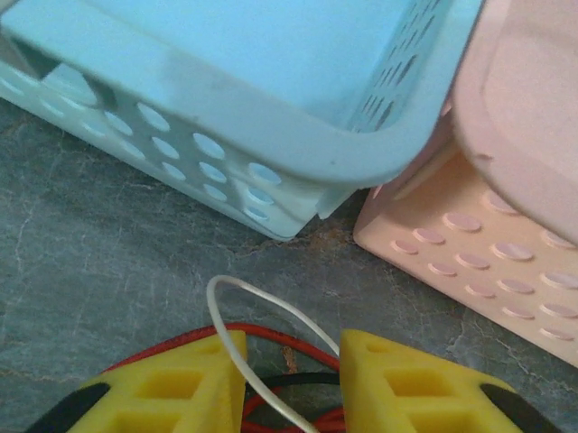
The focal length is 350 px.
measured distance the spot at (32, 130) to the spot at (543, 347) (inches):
8
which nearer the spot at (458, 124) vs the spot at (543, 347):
spot at (458, 124)
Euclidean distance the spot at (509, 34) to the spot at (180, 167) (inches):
8
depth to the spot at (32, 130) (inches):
5
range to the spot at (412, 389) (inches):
3
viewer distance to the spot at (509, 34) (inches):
8
